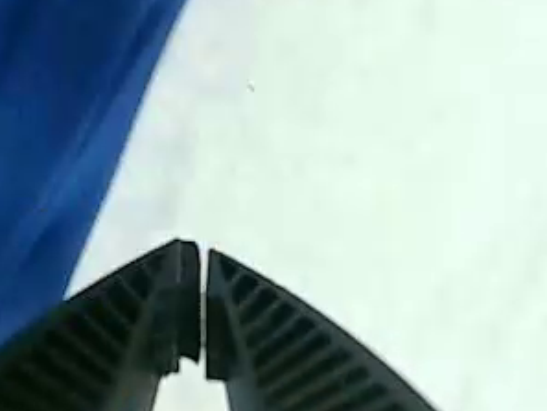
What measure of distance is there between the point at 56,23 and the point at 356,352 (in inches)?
3.39

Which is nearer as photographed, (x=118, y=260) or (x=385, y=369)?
(x=385, y=369)

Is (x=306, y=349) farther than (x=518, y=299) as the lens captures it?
No

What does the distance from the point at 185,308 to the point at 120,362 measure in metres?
0.022

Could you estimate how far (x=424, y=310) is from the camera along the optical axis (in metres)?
0.195

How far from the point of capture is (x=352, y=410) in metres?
0.096

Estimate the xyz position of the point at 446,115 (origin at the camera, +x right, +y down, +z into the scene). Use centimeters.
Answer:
(3.7, -2.0, 18.0)

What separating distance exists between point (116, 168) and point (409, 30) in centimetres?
6.8

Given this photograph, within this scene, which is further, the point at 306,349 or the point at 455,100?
the point at 455,100

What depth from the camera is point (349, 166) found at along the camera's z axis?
0.182m

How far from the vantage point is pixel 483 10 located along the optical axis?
174 mm

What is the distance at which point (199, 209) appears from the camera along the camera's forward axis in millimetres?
182

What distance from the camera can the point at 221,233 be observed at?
0.605ft

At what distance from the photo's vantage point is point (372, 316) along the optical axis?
0.638 ft

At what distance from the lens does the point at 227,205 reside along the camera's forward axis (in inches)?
7.18

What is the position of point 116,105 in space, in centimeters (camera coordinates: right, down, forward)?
(-3.0, -1.9, 15.8)

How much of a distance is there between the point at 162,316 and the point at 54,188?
52 mm

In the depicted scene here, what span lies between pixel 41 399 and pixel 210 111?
0.297ft

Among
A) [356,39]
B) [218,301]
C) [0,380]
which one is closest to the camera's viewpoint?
[0,380]

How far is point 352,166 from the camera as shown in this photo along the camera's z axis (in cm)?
18.2

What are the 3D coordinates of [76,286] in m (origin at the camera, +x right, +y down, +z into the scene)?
(-0.044, 0.018, 0.184)

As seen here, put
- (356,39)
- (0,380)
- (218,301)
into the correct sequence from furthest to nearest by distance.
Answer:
(356,39), (218,301), (0,380)

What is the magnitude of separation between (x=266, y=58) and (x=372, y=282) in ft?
0.189
